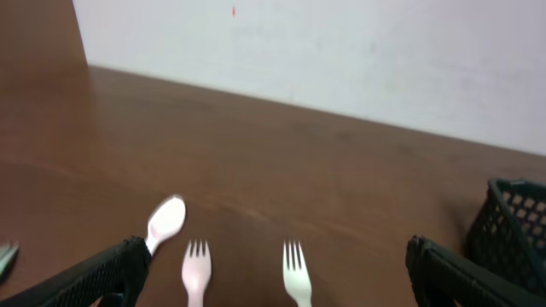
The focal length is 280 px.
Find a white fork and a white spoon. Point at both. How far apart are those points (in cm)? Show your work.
White fork: pixel (294, 269), depth ≈ 27.2 cm
White spoon: pixel (165, 222), depth ≈ 29.4 cm
Difference across the image ≈ 14.2 cm
Depth difference = 29.4 − 27.2 = 2.2 cm
Total distance = √(difference across the image² + depth difference²) = √(14.2² + 2.2²) = 14.4 cm
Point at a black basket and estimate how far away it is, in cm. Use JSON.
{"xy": [505, 246], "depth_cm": 25.4}
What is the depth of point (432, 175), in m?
0.459
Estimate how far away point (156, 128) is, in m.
0.456
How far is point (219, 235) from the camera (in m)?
0.297
